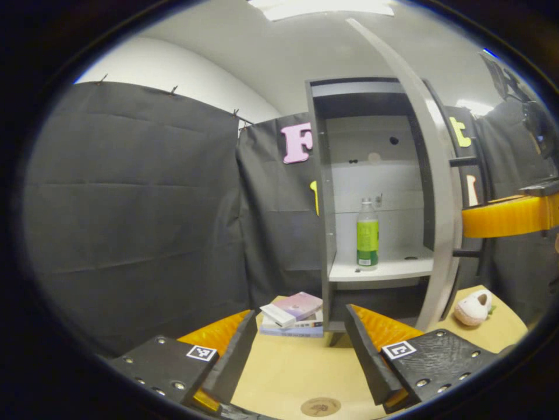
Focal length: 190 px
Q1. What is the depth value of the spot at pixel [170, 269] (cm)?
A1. Roughly 78.5 cm.

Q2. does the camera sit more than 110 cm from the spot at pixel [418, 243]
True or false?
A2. False.

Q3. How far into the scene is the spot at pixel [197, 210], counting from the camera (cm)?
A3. Roughly 98.2 cm.

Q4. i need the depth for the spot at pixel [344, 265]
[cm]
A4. Roughly 53.4 cm.

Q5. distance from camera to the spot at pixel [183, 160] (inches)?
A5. Roughly 36.6 in.

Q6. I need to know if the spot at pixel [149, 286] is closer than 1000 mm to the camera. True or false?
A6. True.

